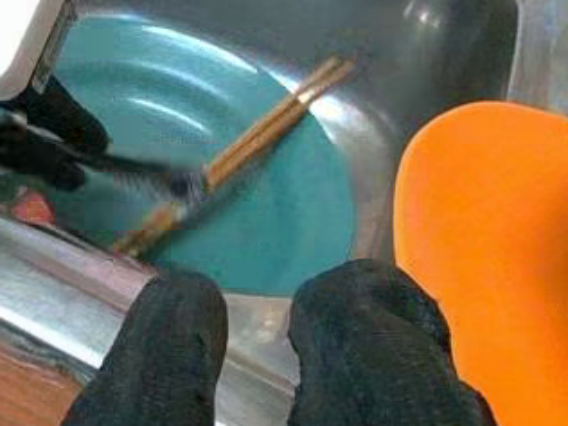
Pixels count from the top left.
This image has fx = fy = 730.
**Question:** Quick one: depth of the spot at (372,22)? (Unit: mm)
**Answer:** I'd say 484 mm.

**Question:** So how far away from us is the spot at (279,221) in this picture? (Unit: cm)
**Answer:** 37.0 cm, roughly.

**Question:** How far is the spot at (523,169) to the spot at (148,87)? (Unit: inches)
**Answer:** About 9.2 in apart.

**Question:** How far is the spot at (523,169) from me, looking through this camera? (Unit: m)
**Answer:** Approximately 0.232 m.

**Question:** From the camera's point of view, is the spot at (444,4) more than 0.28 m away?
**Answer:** Yes.

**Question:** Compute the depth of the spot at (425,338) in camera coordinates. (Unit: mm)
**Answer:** 84 mm.

